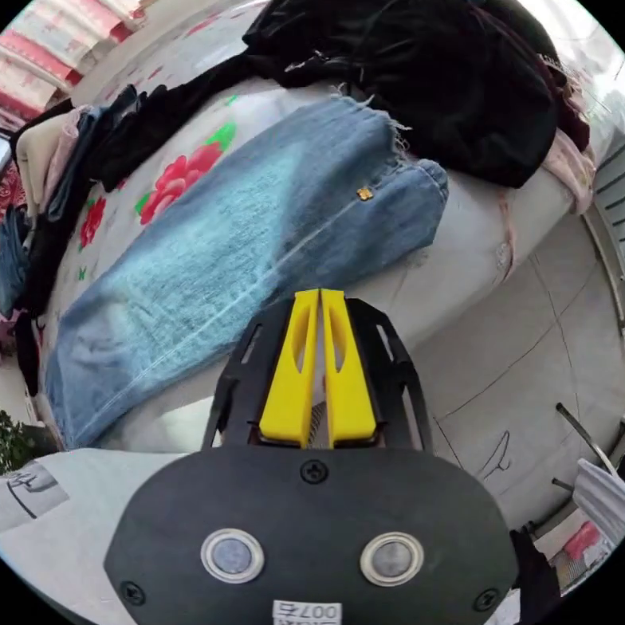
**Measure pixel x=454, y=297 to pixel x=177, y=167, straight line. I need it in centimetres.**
Roughly 50 centimetres

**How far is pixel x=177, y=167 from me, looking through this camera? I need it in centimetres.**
Roughly 32 centimetres

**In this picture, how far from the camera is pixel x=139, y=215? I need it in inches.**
Roughly 13 inches

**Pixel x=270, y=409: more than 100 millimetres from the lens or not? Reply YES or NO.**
NO

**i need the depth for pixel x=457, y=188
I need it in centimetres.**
Roughly 21 centimetres

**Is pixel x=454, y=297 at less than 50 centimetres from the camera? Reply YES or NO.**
YES

